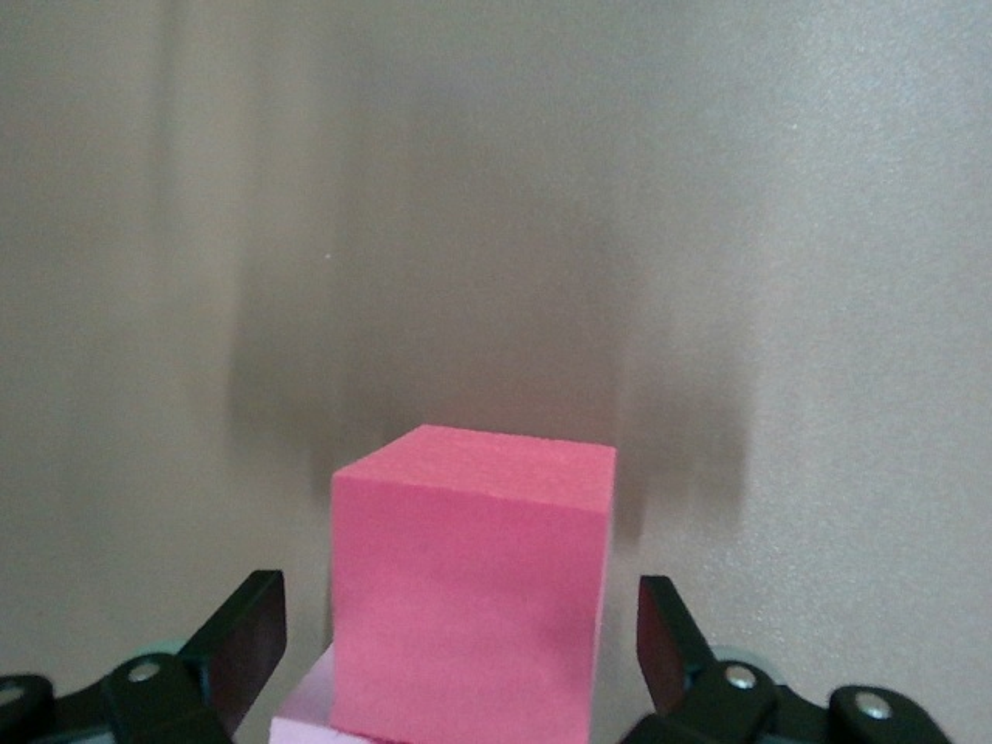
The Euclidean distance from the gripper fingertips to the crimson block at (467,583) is 1.9 inches.
